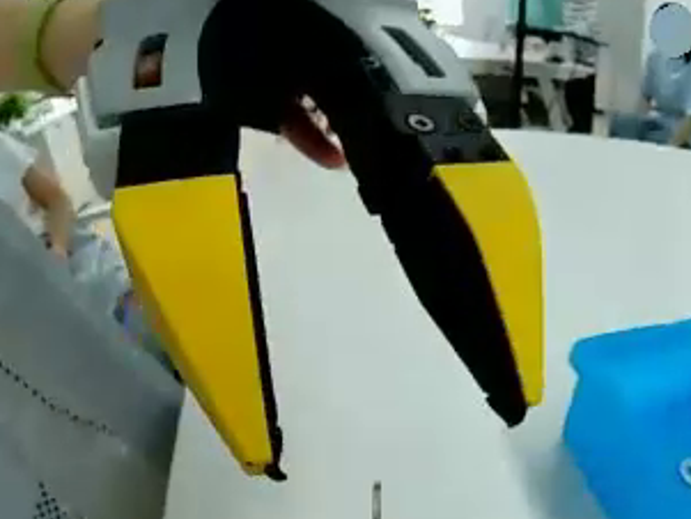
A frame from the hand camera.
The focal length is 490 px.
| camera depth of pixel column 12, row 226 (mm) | 202 |
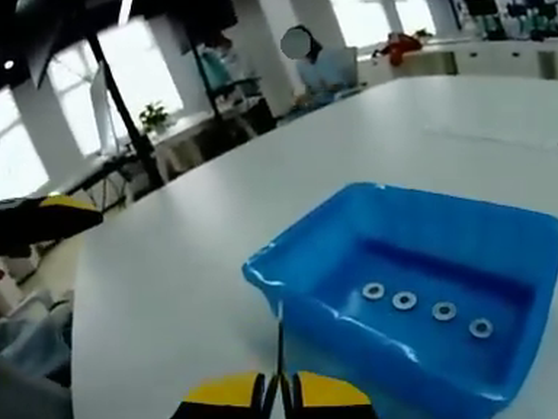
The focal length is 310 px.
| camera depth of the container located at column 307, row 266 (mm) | 220 |
